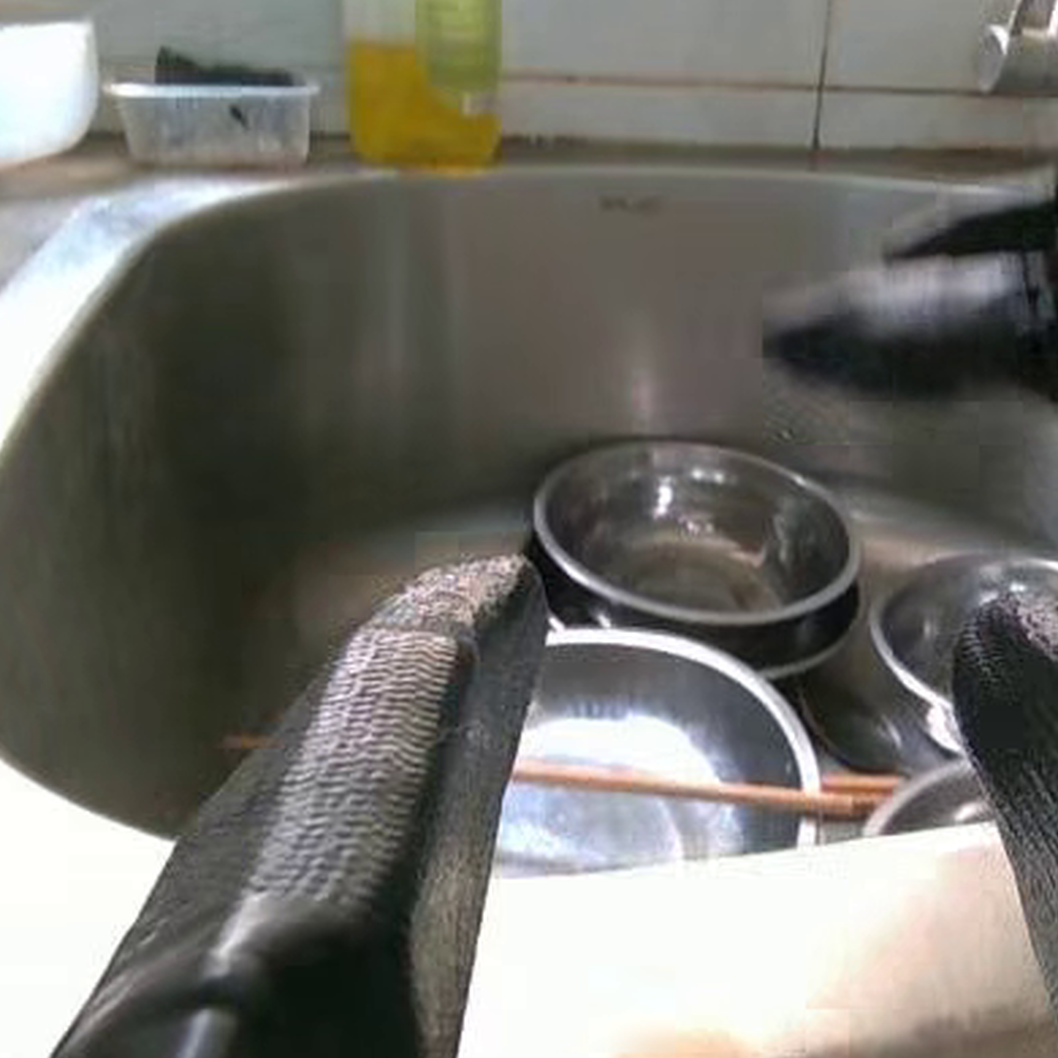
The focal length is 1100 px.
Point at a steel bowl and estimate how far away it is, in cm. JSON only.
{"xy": [709, 543], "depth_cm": 58.5}
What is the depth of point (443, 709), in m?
0.07
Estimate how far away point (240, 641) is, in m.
0.42
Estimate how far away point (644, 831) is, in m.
0.38
